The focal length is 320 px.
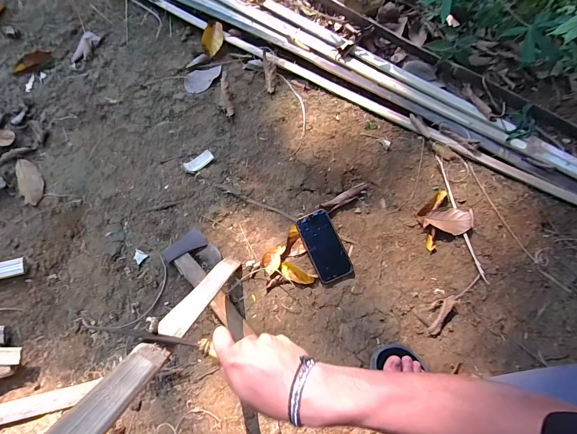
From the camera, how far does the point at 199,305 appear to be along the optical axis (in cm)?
48.4

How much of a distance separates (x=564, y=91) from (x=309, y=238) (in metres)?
0.77

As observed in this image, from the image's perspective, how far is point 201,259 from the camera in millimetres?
674

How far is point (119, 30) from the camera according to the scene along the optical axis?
0.92 metres

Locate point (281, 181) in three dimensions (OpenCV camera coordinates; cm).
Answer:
(-1.7, -8.3, 75.1)

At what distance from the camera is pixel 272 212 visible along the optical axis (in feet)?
2.36

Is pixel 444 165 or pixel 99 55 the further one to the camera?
pixel 99 55

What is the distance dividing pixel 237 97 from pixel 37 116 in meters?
0.50

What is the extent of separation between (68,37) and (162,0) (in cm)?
28.2

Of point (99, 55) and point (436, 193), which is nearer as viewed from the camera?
point (436, 193)

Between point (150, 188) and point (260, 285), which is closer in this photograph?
point (260, 285)

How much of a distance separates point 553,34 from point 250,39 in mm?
1098

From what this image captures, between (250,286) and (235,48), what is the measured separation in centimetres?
66.0

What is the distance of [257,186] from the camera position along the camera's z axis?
2.431 feet

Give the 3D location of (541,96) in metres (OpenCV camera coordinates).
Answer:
(0.657, -0.313, 0.838)

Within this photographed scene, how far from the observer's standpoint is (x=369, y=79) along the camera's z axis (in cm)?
85.8

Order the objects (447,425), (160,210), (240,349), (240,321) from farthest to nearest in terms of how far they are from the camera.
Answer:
(160,210) → (240,321) → (240,349) → (447,425)

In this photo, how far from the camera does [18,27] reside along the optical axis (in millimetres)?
905

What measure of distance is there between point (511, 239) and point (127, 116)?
944mm

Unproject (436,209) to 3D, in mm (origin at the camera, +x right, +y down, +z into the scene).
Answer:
(326, -17, 712)

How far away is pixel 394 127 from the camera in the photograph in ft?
2.66

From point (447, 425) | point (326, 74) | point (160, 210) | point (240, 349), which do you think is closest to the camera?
point (447, 425)

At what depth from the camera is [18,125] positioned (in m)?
0.78
